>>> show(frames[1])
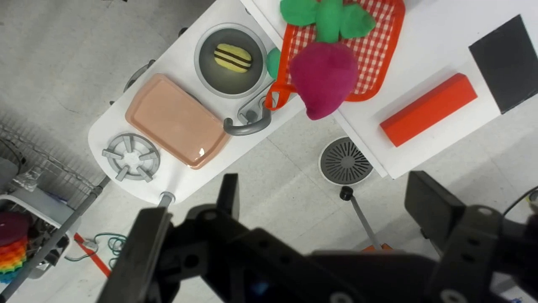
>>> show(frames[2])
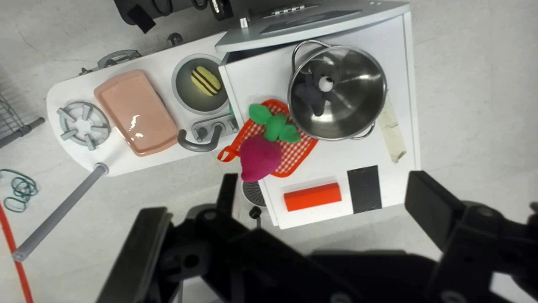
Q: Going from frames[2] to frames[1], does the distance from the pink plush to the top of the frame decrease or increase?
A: decrease
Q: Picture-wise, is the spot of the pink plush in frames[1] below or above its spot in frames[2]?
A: above
